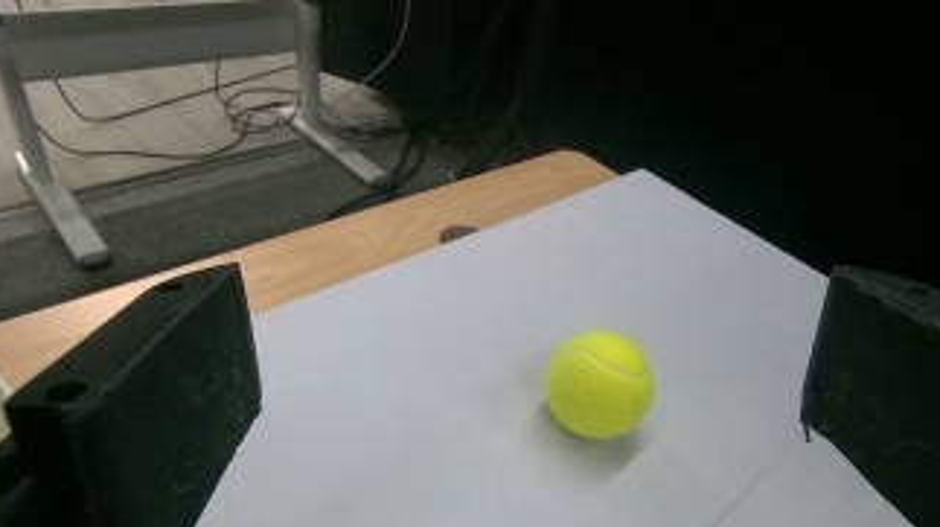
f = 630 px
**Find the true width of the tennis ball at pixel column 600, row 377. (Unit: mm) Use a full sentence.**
The tennis ball at pixel column 600, row 377 measures 63 mm across.

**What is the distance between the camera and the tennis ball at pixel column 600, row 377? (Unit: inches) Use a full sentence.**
From where the picture was taken, the tennis ball at pixel column 600, row 377 is about 14.3 in away.

